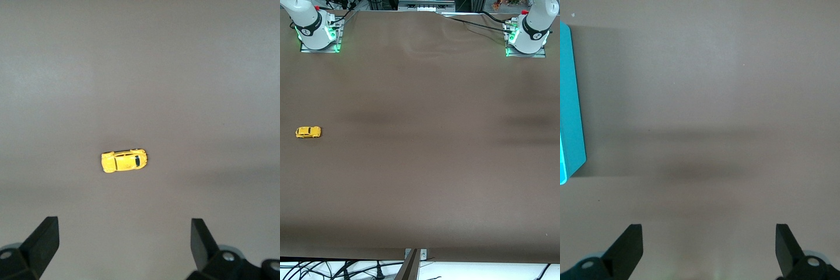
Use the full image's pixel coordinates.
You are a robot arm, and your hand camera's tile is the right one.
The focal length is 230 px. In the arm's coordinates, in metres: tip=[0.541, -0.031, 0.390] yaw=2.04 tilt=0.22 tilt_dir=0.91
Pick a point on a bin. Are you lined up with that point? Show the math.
Bin: pixel (571, 117)
Going straight down, the gripper lands at: (703, 122)
Offset right in the picture ≈ -0.271 m
Offset up in the picture ≈ 0.034 m
Picture right, in the arm's axes = (cos(yaw), sin(yaw)) = (cos(2.04), sin(2.04)) = (-0.452, 0.892)
Picture up, in the arm's axes = (-sin(yaw), cos(yaw)) = (-0.892, -0.452)
Move = offset right · picture right + offset up · picture up = -0.271 · (-0.452, 0.892) + 0.034 · (-0.892, -0.452) = (0.092, -0.257) m
Goal = tip + move = (0.541, -0.031) + (0.092, -0.257) = (0.633, -0.288) m
Distance to move = √(0.092² + (-0.257)²) = 0.273 m
Lined up (within 0.02 m)? 0.273 ≥ 0.02, so no
